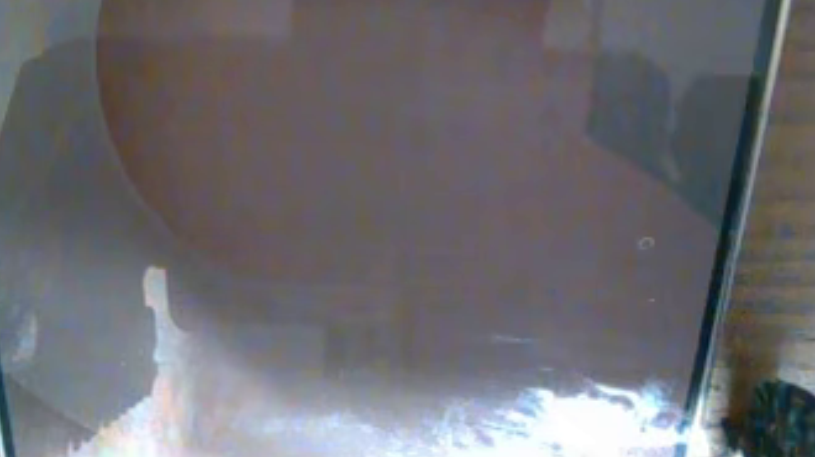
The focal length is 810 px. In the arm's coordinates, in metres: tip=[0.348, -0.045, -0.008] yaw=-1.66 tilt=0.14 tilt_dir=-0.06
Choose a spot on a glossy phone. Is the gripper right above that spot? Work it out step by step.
Glossy phone: at (361, 67)
Spot straight below the gripper: (359, 426)
Error right in the image ≈ 0.000 m
Error up in the image ≈ 0.043 m
Image right, in the arm's axes = (cos(yaw), sin(yaw)) = (cos(-1.66), sin(-1.66)) = (-0.089, -0.996)
Image up, in the arm's axes = (-sin(yaw), cos(yaw)) = (0.996, -0.089)
Move = error right * image right + error up * image up = 0.000 * (-0.089, -0.996) + 0.043 * (0.996, -0.089) = (0.043, -0.004) m
Target = tip + move = (0.348, -0.045) + (0.043, -0.004) = (0.391, -0.049) m
Distance to move = sqrt(0.043^2 + (-0.004)^2) = 0.043 m
Lined up (within 0.02 m)? 0.043 >= 0.02, so no
